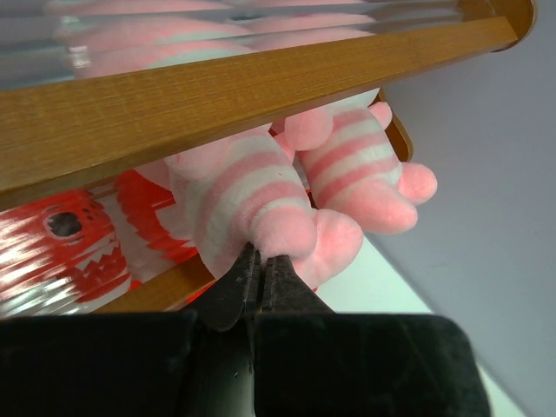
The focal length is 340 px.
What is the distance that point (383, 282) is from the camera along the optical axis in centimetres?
50.0

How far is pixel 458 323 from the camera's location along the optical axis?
51.2 centimetres

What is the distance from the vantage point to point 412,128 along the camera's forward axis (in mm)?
350

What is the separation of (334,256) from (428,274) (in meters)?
0.382

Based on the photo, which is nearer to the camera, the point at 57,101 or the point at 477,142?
the point at 57,101

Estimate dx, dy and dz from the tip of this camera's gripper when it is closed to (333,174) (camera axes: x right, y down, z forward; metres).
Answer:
(0.040, -0.041, 0.068)

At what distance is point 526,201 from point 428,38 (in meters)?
0.245

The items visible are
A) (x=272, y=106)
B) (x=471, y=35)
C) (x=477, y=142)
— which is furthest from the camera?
(x=477, y=142)

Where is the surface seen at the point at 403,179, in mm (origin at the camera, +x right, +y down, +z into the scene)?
(88, -24, 241)

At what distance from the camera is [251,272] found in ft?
0.348

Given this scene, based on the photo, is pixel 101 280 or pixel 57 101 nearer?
pixel 57 101

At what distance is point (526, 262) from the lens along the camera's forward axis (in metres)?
0.375

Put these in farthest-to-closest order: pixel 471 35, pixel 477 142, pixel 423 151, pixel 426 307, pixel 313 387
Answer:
pixel 426 307 → pixel 423 151 → pixel 477 142 → pixel 471 35 → pixel 313 387

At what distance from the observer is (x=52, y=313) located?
200 mm

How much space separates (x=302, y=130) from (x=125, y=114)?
13.9 cm

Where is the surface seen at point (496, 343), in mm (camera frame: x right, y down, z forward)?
(317, 191, 494)

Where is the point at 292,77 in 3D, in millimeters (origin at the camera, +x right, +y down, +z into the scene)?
(4, -43, 108)

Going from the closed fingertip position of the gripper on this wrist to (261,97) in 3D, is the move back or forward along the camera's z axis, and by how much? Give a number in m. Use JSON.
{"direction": "back", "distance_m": 0.051}

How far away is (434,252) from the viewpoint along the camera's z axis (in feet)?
1.460

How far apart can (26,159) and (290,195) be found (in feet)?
0.309

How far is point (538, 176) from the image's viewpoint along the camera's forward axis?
310 millimetres

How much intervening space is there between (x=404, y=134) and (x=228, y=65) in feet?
0.918

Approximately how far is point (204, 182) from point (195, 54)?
2.03 inches

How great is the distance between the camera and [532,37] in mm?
250

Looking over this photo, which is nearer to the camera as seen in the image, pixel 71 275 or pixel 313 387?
pixel 313 387

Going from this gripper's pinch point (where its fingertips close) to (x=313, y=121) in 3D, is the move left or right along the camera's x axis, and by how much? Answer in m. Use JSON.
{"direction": "right", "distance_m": 0.025}

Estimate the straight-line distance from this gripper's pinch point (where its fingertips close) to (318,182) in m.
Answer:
0.088
